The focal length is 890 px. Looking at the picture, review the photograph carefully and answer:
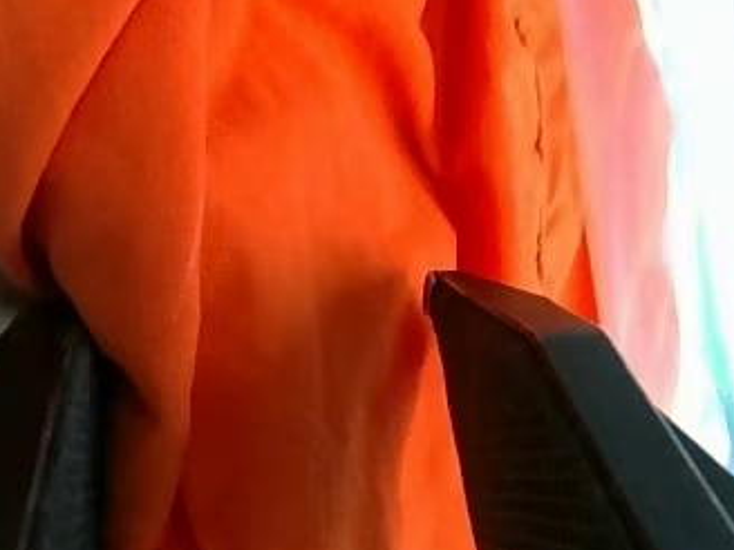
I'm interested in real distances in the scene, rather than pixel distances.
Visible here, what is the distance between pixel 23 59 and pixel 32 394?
0.093ft

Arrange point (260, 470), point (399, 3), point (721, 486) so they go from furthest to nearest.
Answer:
point (399, 3) → point (260, 470) → point (721, 486)

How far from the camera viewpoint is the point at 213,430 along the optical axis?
0.293ft

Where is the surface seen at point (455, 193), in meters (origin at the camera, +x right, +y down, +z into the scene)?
(0.012, -0.011, 0.125)

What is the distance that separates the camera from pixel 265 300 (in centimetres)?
9.3

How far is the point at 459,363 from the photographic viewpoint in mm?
99

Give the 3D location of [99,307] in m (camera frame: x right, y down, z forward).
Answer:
(-0.024, 0.003, 0.077)

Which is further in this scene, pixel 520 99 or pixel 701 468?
pixel 520 99

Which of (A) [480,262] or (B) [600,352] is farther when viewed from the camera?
(A) [480,262]

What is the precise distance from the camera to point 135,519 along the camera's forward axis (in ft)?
0.27

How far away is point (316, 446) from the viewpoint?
95 millimetres

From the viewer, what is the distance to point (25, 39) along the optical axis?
7.0 cm

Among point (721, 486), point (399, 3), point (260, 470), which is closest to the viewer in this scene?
point (721, 486)

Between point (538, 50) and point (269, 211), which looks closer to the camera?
point (269, 211)

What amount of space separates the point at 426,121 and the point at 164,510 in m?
0.06

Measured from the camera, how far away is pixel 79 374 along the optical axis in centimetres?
7.6

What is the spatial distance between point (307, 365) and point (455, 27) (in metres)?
0.06

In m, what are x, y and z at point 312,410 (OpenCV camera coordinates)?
(-0.006, 0.014, 0.095)

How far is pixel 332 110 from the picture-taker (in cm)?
10.6

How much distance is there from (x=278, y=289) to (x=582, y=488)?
0.124 feet

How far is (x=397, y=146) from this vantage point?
0.12 metres

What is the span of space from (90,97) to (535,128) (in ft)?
0.27
